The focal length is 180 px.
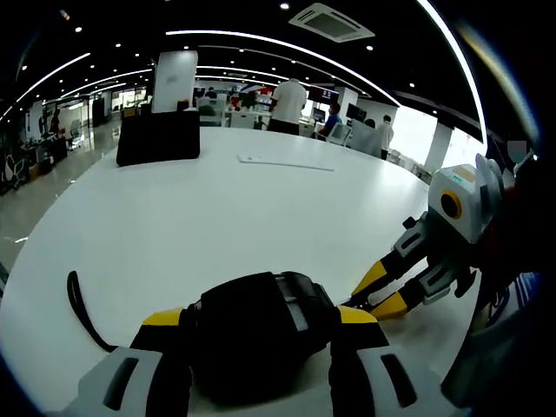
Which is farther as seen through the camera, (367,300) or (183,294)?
(367,300)

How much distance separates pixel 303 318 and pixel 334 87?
7560mm

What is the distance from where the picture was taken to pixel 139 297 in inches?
4.99

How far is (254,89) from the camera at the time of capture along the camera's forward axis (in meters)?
5.215

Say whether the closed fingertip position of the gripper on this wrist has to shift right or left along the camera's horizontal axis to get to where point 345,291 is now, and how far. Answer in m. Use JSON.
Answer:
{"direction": "right", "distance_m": 0.078}

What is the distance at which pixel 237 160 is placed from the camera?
41.6 centimetres

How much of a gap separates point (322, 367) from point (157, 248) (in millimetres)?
200

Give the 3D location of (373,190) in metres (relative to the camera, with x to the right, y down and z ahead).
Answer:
(0.279, -0.073, 0.432)

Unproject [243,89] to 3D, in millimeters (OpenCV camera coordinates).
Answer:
(-879, -4417, 5209)

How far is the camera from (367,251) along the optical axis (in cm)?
23.3

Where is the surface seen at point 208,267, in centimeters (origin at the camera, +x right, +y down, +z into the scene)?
(-6.1, 4.9, 17.4)

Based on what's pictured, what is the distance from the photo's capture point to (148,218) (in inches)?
8.29

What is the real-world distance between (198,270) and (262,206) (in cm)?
14.2

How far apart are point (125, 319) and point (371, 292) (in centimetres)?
24.5

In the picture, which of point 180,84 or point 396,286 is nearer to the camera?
point 396,286

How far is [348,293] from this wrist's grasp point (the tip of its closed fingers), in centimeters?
10.2

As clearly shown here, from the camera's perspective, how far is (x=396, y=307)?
126mm

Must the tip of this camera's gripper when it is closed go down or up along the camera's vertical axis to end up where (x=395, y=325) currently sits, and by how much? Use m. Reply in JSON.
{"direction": "down", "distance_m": 0.058}

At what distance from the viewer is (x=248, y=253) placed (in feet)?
0.653

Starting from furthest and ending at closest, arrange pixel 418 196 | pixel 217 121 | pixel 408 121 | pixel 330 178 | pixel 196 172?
pixel 408 121
pixel 217 121
pixel 418 196
pixel 330 178
pixel 196 172

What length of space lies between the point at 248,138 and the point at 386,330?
2.187 ft

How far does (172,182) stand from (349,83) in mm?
6648

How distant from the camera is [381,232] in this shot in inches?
10.97

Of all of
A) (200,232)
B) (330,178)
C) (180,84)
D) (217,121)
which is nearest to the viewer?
(200,232)

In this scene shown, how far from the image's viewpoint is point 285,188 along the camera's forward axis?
1.102 feet

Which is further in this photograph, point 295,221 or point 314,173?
point 314,173

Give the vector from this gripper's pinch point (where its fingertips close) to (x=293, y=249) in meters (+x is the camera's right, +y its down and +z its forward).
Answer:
(0.025, -0.021, 0.099)
